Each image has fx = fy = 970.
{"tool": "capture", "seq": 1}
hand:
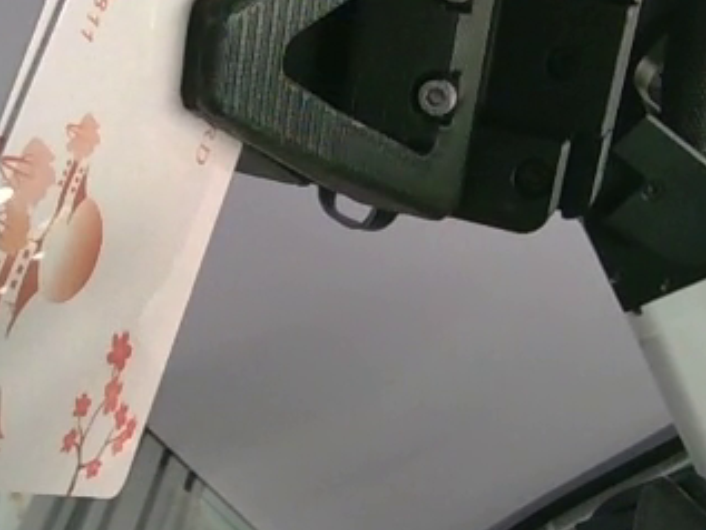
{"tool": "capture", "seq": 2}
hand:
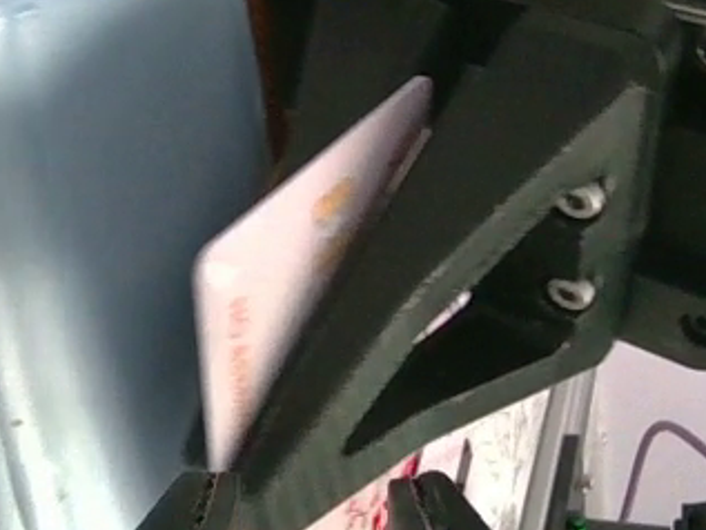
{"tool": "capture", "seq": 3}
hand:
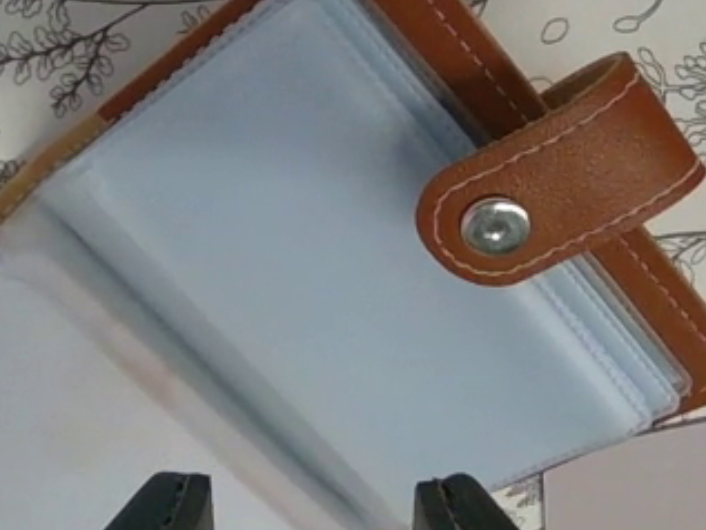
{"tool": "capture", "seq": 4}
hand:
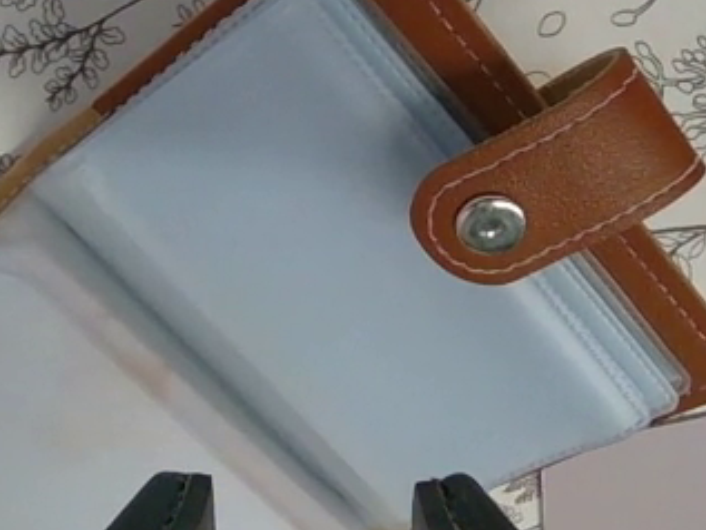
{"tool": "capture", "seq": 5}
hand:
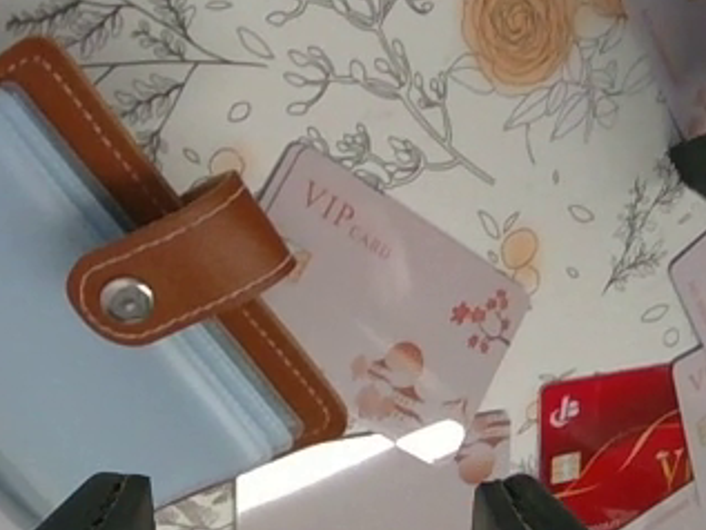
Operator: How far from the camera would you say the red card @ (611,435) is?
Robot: 311 millimeters
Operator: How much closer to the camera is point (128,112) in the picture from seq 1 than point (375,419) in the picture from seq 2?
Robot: 26 millimeters
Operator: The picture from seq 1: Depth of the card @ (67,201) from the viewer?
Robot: 108 millimeters
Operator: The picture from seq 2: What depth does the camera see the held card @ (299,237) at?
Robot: 119 millimeters
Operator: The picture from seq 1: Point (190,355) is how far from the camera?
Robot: 782 millimeters
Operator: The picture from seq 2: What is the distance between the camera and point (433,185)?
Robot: 129 millimeters
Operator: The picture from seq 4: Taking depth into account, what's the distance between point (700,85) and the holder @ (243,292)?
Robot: 107 millimeters
